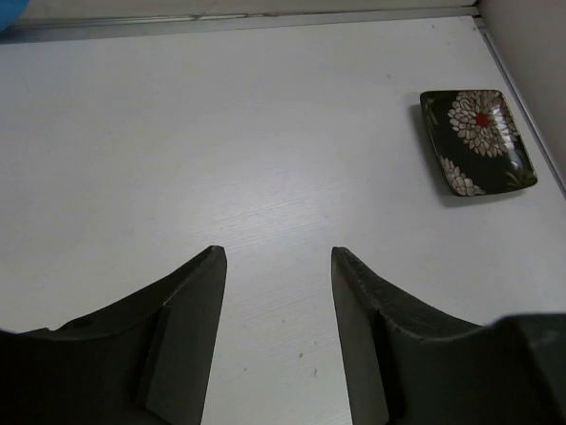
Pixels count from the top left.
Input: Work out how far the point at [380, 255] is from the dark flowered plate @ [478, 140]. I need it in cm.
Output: 28.4 centimeters
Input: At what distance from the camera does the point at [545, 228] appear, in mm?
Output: 637 millimeters
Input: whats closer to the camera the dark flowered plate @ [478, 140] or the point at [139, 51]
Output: the point at [139, 51]
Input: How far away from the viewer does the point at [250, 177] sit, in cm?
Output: 51.5 centimeters
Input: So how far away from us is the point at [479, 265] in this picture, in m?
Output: 0.575 meters
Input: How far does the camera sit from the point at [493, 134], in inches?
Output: 25.2 inches
